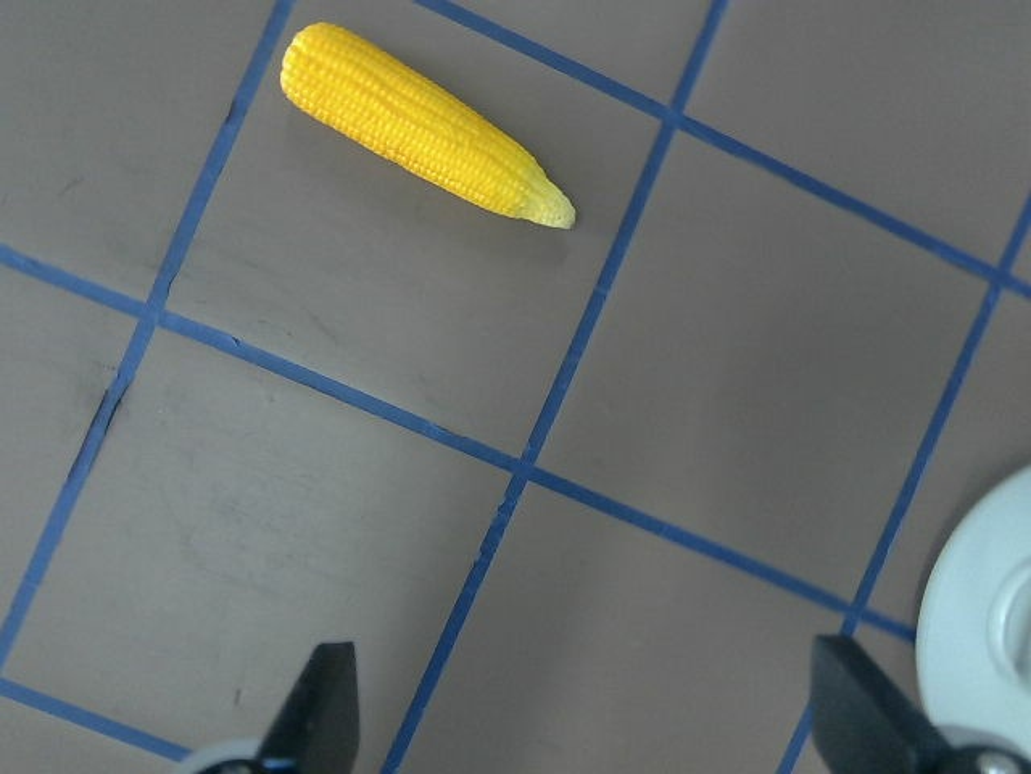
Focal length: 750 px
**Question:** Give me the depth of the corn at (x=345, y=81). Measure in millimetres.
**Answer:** The corn at (x=345, y=81) is at a depth of 402 mm.

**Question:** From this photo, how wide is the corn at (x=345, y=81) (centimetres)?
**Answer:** In reality, the corn at (x=345, y=81) is 4.9 cm wide.

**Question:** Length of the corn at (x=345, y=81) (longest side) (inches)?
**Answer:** The longest measurement of the corn at (x=345, y=81) is around 7.0 in.

